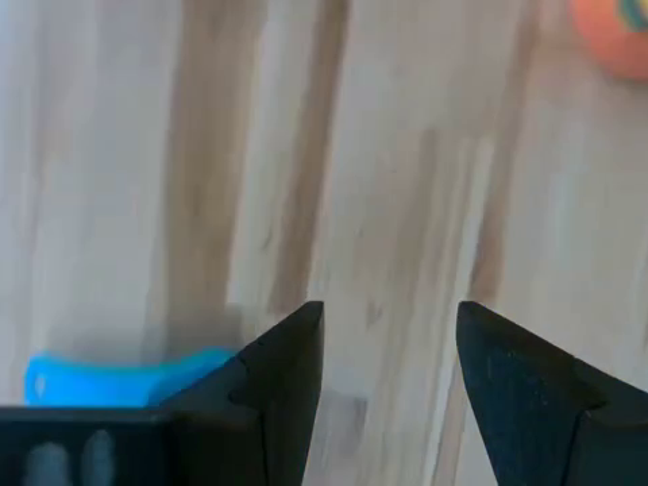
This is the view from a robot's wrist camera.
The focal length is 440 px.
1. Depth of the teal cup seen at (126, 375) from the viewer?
Its depth is about 222 mm.
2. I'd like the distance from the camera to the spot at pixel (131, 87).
About 240 mm.
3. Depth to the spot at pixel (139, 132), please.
The camera is 242 mm from the spot at pixel (139, 132).
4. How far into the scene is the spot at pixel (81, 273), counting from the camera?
Depth: 252 mm.
